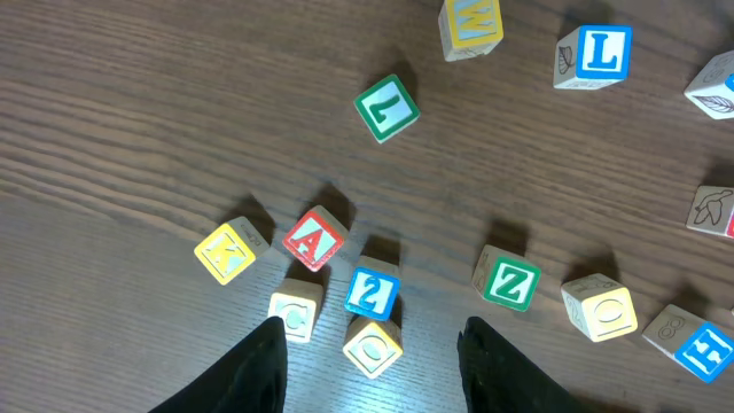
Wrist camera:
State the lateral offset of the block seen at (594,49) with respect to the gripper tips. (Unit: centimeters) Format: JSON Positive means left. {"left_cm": -13.1}
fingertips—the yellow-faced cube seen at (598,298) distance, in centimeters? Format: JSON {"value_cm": 19.9}
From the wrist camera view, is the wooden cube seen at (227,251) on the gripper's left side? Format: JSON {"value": true}
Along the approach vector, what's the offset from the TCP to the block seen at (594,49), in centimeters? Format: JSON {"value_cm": 16.2}
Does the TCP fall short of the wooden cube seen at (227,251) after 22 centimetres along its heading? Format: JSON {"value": false}
